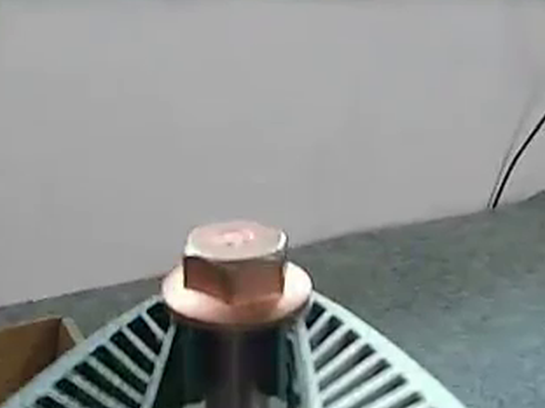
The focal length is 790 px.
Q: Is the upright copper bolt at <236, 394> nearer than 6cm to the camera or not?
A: no
